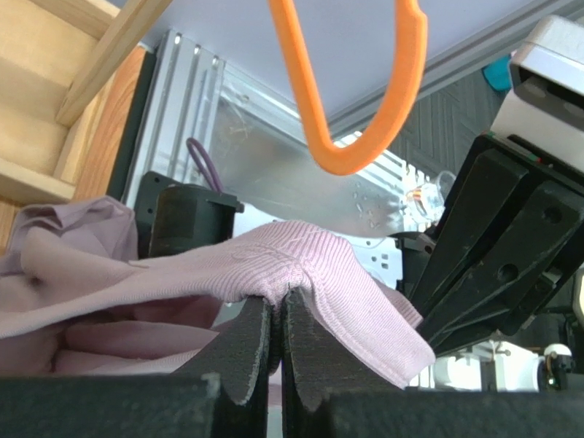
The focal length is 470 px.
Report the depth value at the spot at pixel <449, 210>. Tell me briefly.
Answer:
I'd say 9.4 inches.
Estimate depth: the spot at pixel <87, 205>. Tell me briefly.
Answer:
17.9 inches, roughly.
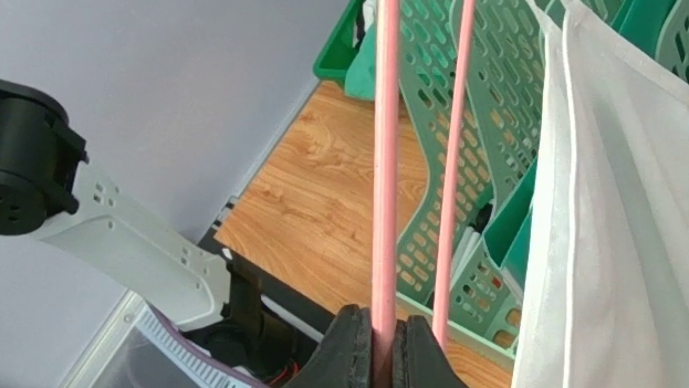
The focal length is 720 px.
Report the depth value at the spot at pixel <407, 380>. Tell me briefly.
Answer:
I'd say 3.7 inches.
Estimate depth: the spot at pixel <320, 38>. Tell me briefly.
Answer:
42.9 inches, roughly.
